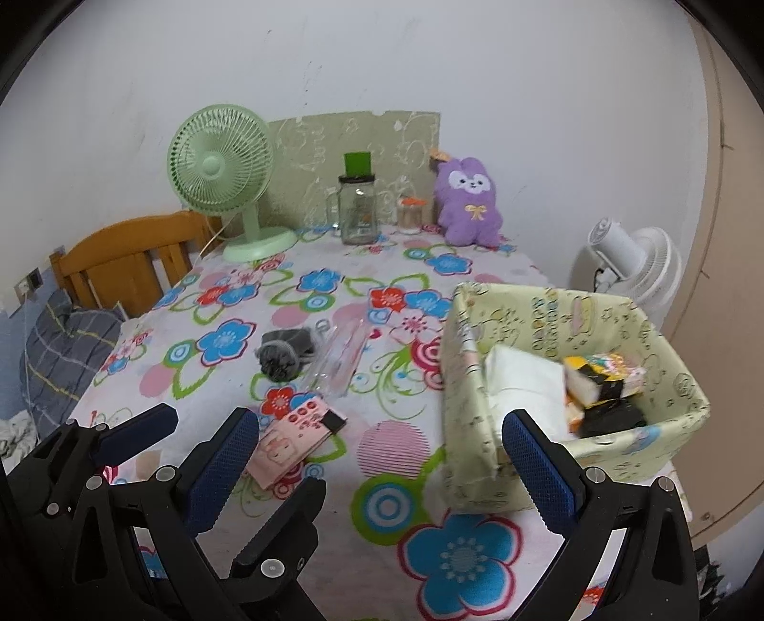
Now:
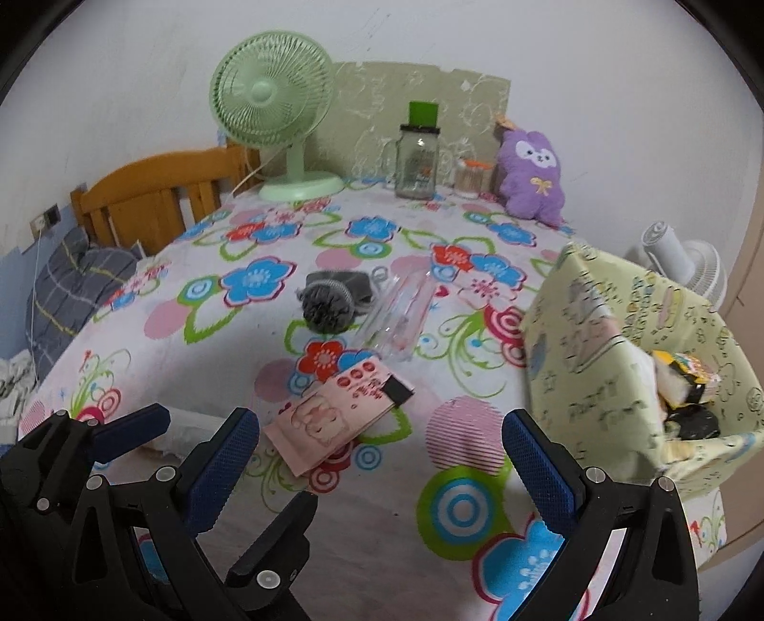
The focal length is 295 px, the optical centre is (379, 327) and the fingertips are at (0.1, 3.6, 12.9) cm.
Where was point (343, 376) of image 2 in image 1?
[292, 414]
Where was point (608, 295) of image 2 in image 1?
[509, 319]
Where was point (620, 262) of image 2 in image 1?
[515, 288]
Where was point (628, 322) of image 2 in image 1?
[537, 336]
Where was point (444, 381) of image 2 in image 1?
[372, 409]
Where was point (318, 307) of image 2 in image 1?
[270, 363]
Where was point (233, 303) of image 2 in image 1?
[208, 363]
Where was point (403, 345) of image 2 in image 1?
[338, 384]
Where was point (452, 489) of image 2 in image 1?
[379, 491]
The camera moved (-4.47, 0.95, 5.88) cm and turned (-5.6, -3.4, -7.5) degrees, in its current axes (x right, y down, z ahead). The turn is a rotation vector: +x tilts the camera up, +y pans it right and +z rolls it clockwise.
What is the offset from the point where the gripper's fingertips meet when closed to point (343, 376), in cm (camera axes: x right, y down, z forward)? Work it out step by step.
Match in image 1: (292, 414)
Lens distortion: too large to triangulate
Estimated depth ≈ 19.0 cm
Right of the camera = (x - centre x) * depth / focal length = (343 - 379) * 19.0 / 295 = -2.3 cm
Down from the camera = (y - centre y) * depth / focal length = (376 - 327) * 19.0 / 295 = 3.2 cm
Offset = (right, down, depth) - fingertips = (-2.3, 3.2, 19.0) - (0.1, 3.6, 12.9) = (-2.4, -0.4, 6.1) cm
Between the fingers? no
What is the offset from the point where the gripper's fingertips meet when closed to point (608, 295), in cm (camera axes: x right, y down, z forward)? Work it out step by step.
Match in image 1: (509, 319)
Lens distortion: too large to triangulate
Estimated depth ≈ 17.1 cm
Right of the camera ≈ 17.2 cm
Down from the camera ≈ -2.4 cm
Offset = (right, down, depth) - fingertips = (17.2, -2.4, 17.1) - (0.1, 3.6, 12.9) = (17.1, -6.0, 4.2) cm
Between the fingers? no
